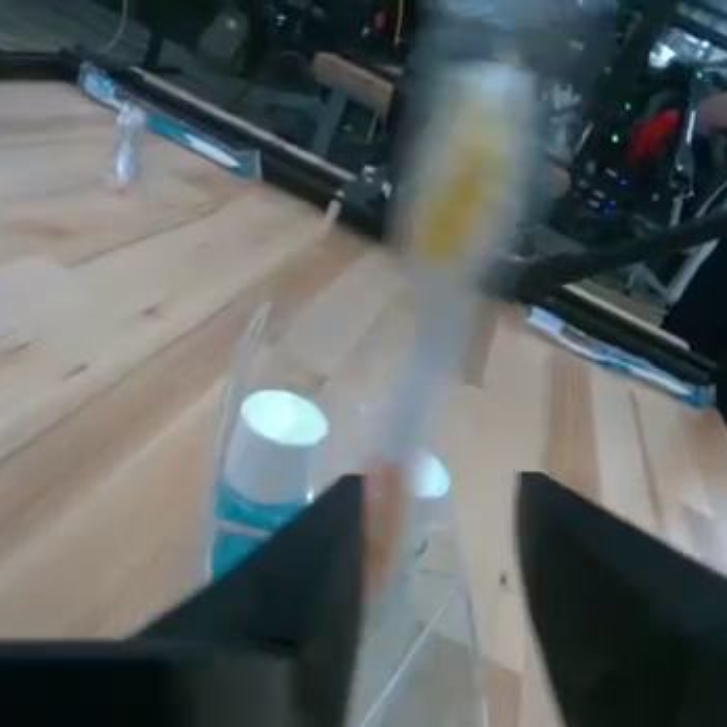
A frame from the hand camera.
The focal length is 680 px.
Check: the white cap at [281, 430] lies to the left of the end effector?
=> yes
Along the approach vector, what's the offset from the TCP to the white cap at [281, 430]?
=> 6.1 centimeters
